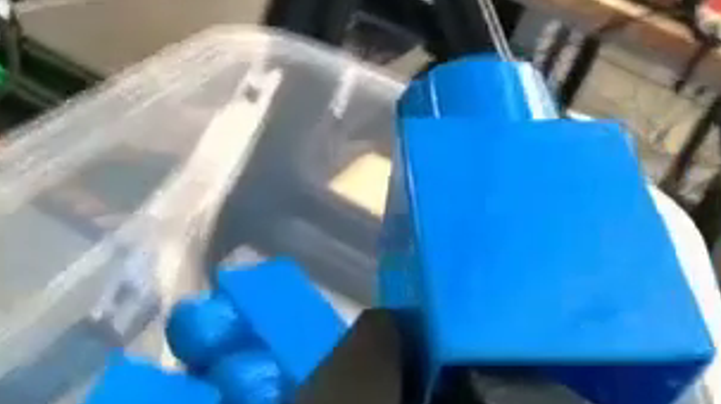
the blue block at (548, 248) z distance from camera (cm): 9.1
the spot at (198, 257) depth (from camera) (cm): 34.0
camera distance difference the spot at (710, 62) vs the spot at (15, 53) (cm): 105.1
